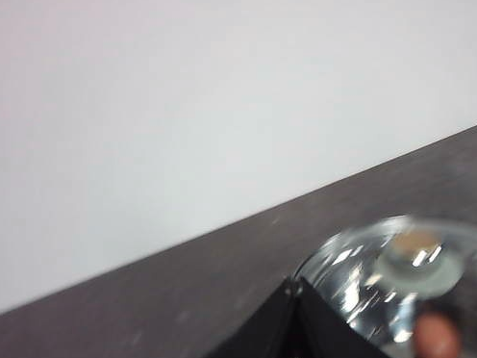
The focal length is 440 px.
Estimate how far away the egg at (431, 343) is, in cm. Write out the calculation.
True span ≈ 4.5 cm
Opposite edges: (413, 343), (460, 343)
Apparent span = 460 − 413 = 47 px
Depth = focal length × true span / apparent span = 440 × 4.5 / 47 = 42.1 cm
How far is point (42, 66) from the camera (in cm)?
56.9
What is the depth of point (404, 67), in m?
0.84
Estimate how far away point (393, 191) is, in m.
0.82
